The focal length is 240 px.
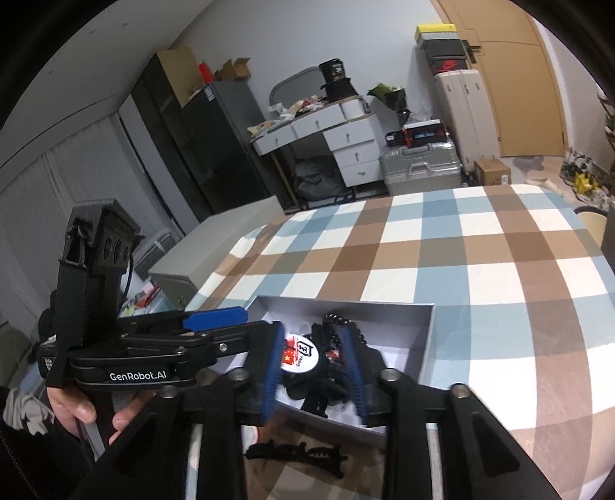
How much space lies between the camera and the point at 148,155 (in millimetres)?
2277

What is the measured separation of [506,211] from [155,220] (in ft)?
11.95

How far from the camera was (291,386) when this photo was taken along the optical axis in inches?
7.92

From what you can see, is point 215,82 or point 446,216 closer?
point 446,216

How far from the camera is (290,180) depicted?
2087mm

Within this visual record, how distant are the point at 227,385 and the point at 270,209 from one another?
2.088 ft

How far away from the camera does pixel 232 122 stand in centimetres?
165.6

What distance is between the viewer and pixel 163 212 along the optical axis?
110.61 inches

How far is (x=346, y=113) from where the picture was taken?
1350mm

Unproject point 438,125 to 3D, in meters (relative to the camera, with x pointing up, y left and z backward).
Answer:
(0.770, -0.672, -0.985)

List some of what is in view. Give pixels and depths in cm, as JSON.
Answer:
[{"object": "white desk", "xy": [331, 131], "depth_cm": 146.3}]

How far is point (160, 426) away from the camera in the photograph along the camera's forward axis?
0.05 meters

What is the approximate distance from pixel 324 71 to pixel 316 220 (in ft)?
4.65

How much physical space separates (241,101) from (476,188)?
85.72 inches

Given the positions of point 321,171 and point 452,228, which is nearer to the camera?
point 452,228

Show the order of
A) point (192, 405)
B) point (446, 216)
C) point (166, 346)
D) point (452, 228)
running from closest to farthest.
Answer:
1. point (192, 405)
2. point (166, 346)
3. point (452, 228)
4. point (446, 216)

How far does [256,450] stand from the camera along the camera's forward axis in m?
0.16

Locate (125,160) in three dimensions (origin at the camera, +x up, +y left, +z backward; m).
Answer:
(1.494, 2.652, -2.278)
